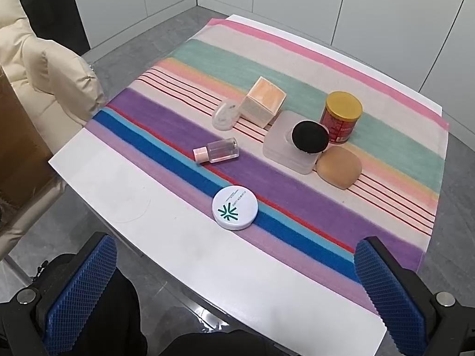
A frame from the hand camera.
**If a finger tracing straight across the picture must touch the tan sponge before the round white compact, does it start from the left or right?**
Right

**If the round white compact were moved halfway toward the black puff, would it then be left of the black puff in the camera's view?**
Yes

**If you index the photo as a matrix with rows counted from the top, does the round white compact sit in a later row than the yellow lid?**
Yes

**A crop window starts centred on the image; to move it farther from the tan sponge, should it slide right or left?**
Left

